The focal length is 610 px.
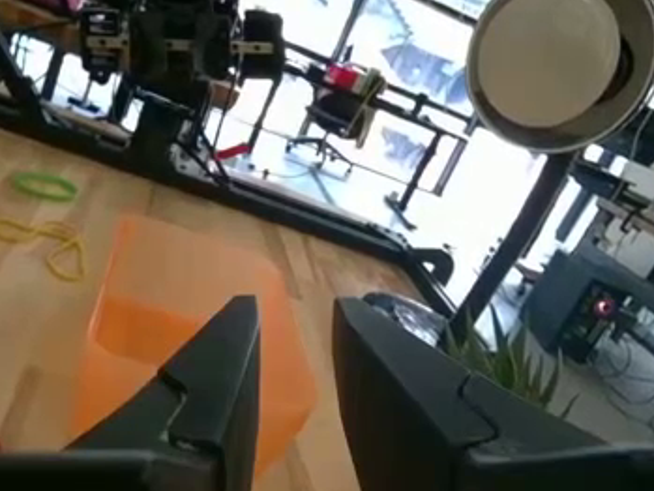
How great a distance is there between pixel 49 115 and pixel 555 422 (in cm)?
73.3

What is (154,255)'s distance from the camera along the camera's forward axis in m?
0.451

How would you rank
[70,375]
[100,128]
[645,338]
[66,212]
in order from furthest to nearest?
[645,338] > [100,128] > [66,212] > [70,375]

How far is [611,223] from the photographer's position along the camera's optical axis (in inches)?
150.50

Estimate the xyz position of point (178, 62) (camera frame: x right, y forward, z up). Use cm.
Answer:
(-13.7, 54.6, 16.8)

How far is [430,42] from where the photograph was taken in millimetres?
4116

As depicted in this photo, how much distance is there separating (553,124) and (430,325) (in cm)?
23.9

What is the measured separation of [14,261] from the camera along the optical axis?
0.431 meters

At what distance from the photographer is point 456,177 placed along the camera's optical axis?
4.260m

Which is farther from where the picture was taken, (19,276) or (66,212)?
(66,212)

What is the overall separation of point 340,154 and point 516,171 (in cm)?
119.1

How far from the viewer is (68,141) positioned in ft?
2.260

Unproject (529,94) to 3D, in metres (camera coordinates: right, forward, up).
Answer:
(0.138, 0.438, 0.105)

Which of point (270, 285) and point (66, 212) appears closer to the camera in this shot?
point (270, 285)

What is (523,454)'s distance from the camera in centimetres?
6.1

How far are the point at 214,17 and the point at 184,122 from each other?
0.684 feet

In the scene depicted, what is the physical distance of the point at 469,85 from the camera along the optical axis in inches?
18.27

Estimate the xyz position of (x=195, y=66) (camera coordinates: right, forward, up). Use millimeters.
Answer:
(-120, 541, 163)

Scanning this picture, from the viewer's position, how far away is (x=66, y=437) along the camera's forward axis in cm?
30.8

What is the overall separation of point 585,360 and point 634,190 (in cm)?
103.2

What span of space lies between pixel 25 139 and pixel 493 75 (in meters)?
0.511

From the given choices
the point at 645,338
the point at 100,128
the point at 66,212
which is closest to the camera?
the point at 66,212

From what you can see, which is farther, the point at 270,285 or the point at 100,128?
the point at 100,128
